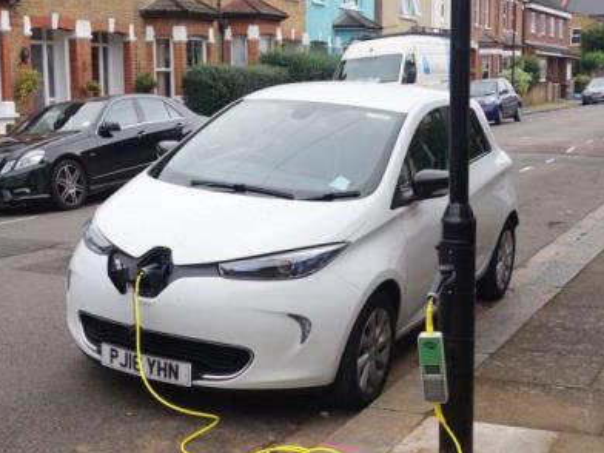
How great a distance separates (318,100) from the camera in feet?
22.8

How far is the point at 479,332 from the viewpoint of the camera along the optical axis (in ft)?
23.7

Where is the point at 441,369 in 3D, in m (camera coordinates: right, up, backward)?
(0.61, -0.62, -4.41)

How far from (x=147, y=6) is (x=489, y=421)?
77.1 ft

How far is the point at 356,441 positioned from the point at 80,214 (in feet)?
32.0

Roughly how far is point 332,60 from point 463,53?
2919 cm

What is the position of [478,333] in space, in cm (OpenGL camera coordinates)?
(126, -77, -720)

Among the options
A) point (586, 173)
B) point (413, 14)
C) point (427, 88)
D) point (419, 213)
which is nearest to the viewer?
point (419, 213)

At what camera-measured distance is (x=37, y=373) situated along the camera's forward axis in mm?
6282

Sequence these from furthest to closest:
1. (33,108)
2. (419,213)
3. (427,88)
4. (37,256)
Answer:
1. (33,108)
2. (37,256)
3. (427,88)
4. (419,213)

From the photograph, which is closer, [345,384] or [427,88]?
[345,384]

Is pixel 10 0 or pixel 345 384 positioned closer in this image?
pixel 345 384

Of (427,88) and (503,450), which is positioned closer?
(503,450)

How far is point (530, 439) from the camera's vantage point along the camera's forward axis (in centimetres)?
491

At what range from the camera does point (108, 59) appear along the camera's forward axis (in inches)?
1055

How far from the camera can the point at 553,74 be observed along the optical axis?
252 ft

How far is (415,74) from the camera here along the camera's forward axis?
25965 millimetres

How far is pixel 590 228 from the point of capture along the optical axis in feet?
39.0

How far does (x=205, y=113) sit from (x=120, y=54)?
270 centimetres

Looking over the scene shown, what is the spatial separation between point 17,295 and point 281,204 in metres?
3.59

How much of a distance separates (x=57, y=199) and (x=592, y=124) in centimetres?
2521

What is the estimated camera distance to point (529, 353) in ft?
21.2

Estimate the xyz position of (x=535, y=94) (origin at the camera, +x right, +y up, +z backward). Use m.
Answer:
(13.98, 7.89, -60.59)
